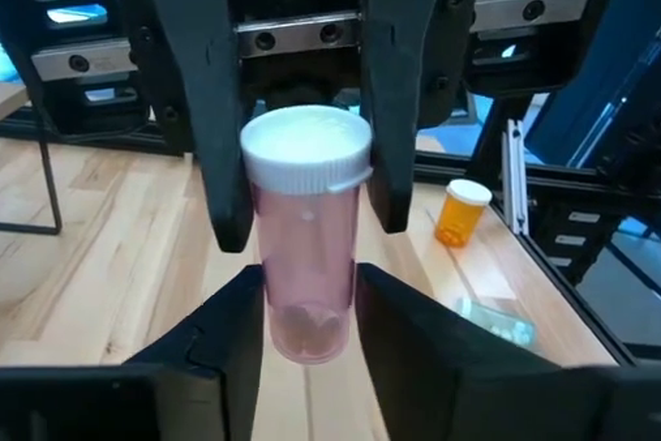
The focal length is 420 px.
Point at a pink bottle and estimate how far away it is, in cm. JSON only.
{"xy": [305, 141], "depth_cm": 8.2}
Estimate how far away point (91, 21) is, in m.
0.137
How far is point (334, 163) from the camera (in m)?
0.076
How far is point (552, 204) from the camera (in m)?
0.624
